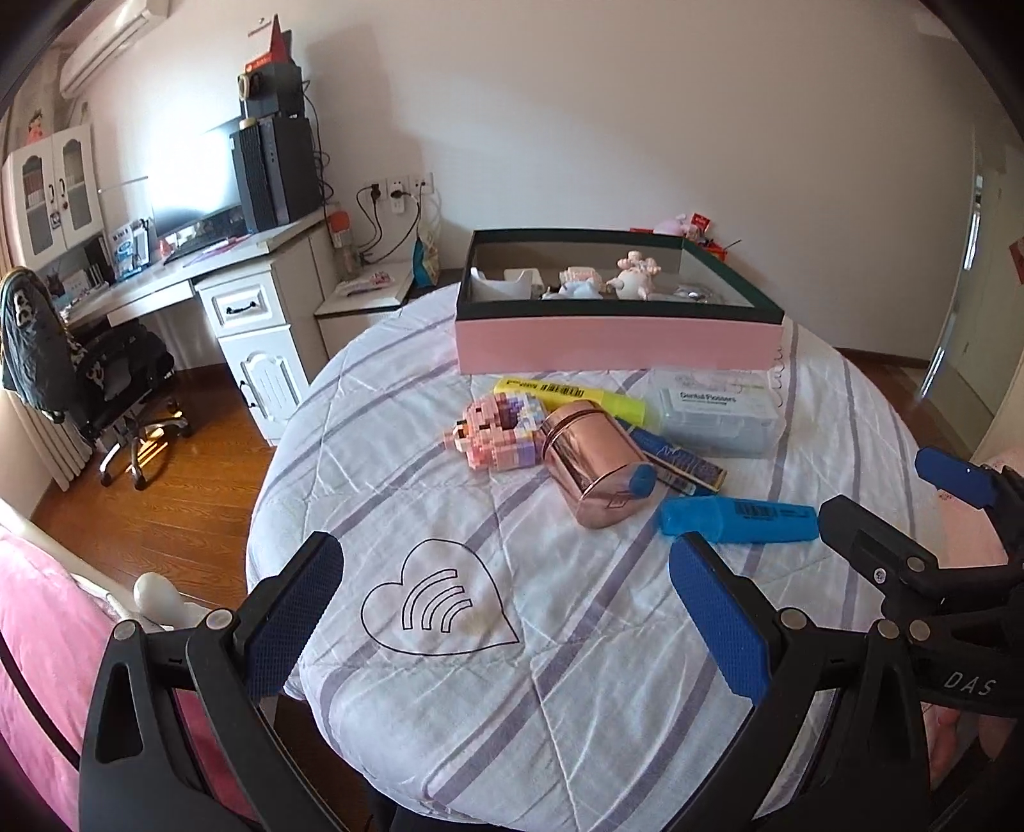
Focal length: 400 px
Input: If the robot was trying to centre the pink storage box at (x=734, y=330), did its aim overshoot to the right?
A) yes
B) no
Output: B
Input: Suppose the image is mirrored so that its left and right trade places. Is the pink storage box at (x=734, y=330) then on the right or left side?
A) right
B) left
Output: B
